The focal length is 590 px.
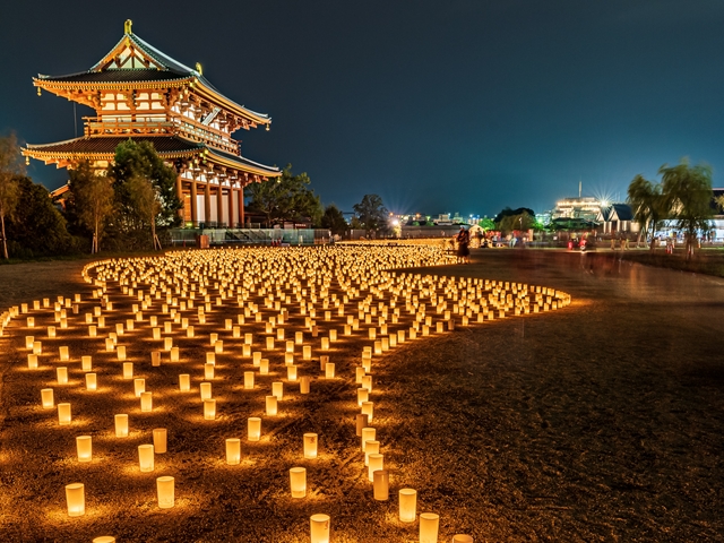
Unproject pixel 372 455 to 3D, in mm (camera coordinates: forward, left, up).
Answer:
(3694, -66, -1145)

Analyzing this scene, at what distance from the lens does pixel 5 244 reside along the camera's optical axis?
22.6 m

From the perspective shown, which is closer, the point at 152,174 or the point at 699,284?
the point at 699,284

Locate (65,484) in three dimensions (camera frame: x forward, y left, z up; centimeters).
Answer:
(361, 183, -132)

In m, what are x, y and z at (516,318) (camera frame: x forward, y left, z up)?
(10.29, -2.66, -0.81)

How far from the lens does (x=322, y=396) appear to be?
549 cm

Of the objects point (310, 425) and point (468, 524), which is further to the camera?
point (310, 425)

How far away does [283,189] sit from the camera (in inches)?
2030

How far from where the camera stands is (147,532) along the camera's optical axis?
3.08m

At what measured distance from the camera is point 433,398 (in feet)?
17.9

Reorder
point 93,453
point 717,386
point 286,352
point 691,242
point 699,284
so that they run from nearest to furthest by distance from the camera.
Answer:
point 93,453 → point 717,386 → point 286,352 → point 699,284 → point 691,242

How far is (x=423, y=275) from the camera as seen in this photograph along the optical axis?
59.7 ft

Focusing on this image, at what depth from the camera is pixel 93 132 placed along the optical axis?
37798mm

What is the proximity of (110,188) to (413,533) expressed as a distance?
28164mm

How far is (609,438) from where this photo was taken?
449 centimetres

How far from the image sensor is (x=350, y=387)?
5.82m

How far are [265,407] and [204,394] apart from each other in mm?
585

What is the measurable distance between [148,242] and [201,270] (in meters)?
14.7

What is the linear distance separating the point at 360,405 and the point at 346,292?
8.29m

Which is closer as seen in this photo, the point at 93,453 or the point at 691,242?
the point at 93,453

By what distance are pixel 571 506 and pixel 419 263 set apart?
2062 centimetres

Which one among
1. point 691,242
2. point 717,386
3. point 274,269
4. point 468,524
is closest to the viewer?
point 468,524

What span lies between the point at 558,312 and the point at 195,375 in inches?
278
